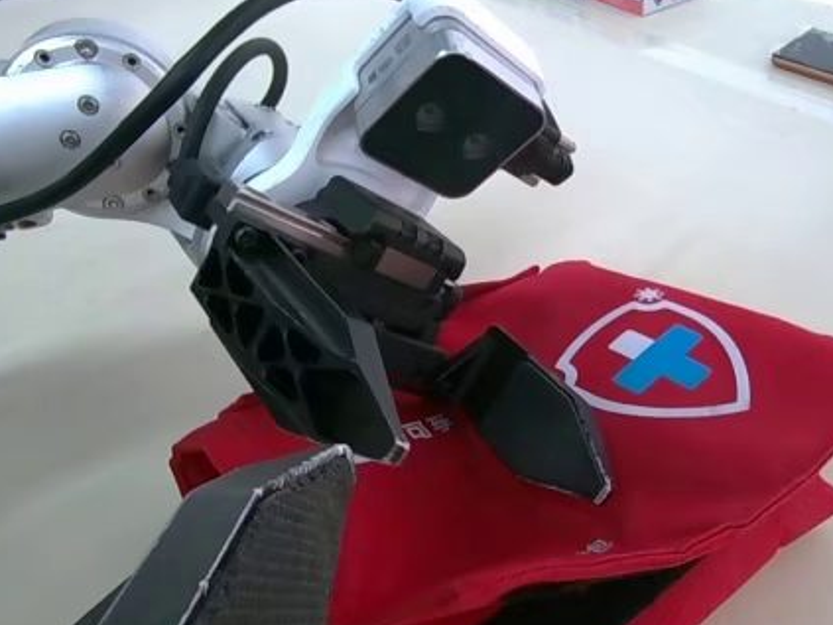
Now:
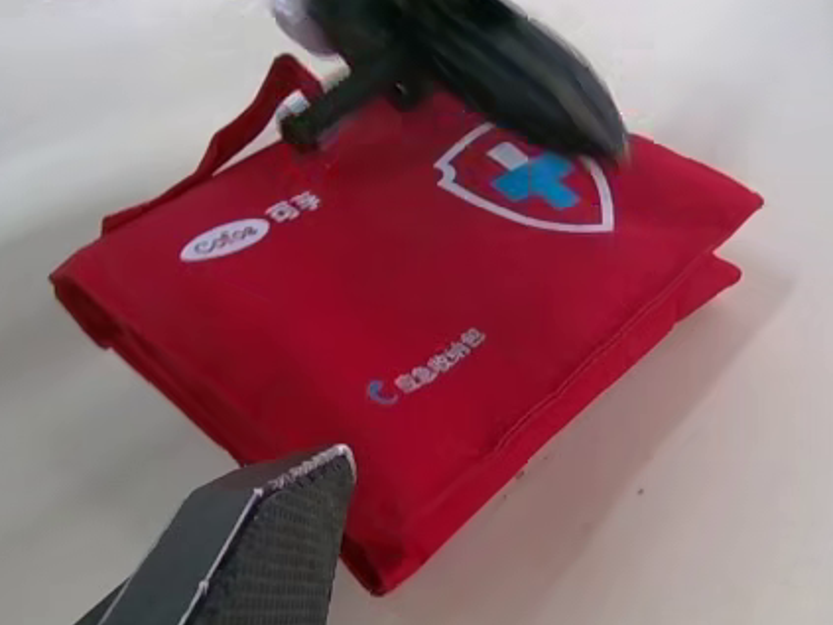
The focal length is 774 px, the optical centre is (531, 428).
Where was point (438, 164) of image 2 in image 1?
[559, 364]
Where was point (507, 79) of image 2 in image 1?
moved
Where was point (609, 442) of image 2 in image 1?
out of view
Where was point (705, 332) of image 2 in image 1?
[818, 562]
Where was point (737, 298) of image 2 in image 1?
out of view
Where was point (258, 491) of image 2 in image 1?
on the gripper
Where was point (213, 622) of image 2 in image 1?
on the gripper
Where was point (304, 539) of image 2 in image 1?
on the gripper
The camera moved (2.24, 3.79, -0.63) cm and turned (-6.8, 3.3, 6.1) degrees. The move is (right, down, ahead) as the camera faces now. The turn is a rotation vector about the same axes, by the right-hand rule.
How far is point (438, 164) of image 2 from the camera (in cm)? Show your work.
In image 1: (559, 364)
Lens distortion: small
Corrected for the turn = (559, 364) rotated by (6.8, -3.3, -6.1) degrees = (503, 270)
Disparity in y = 270 - 164 = 106 px
Pixels from centre = 270 - 428 = -158 px
Depth = (focal length · move down - pixels from centre · move ahead) / disparity = (774 · 3.79 - (-158) · (-0.63)) / 106 = (2933.46 - 99.54) / 106 = 2833.92 / 106 = 26.7 cm
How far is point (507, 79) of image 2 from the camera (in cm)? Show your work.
In image 1: it moved, so can't triangulate
Depth by eye ≈ 23.7 cm
